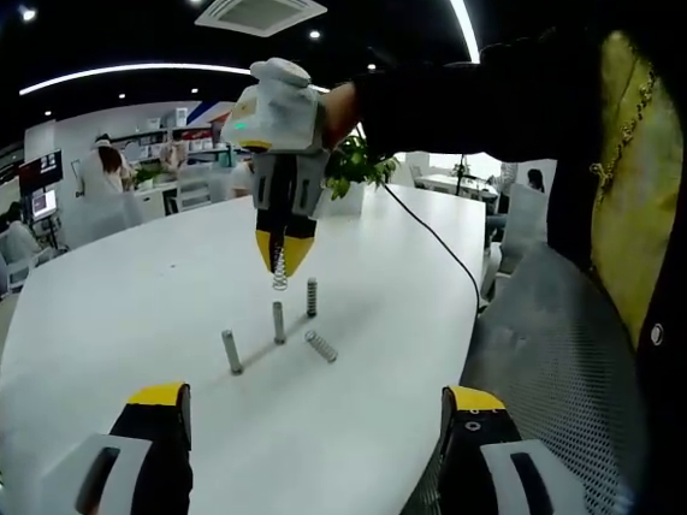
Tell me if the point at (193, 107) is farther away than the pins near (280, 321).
Yes.

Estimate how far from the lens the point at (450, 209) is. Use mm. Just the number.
1236

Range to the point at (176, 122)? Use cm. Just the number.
408.7

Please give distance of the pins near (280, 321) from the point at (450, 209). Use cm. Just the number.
118.2

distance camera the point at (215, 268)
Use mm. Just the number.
495

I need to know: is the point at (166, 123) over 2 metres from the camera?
Yes.

